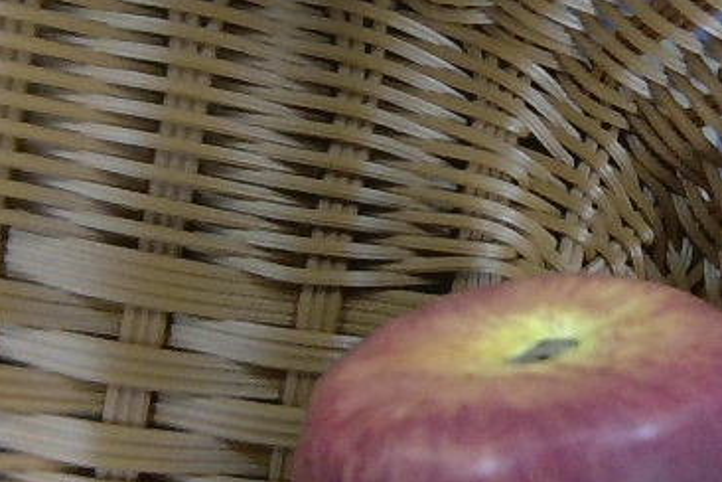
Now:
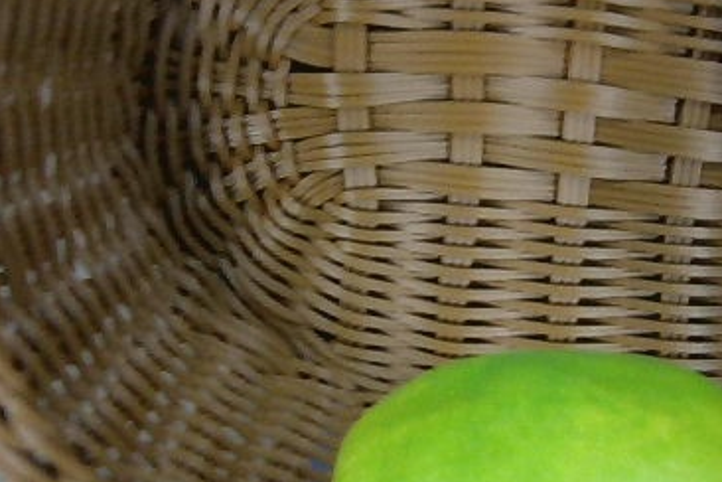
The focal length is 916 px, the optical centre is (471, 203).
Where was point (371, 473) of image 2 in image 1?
out of view
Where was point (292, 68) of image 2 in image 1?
out of view
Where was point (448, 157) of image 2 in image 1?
out of view
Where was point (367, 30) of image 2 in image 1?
out of view
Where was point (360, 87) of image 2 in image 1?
out of view
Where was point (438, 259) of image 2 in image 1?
out of view
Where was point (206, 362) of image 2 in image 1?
out of view
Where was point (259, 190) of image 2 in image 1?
out of view
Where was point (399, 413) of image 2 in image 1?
out of view
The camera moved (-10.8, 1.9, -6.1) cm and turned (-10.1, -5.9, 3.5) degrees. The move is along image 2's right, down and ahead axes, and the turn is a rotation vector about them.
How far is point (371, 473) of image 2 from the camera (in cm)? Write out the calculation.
Match in image 1: out of view, so can't triangulate
Depth ≈ 13.9 cm
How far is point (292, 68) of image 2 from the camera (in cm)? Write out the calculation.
Match in image 1: out of view, so can't triangulate
Depth ≈ 24.6 cm
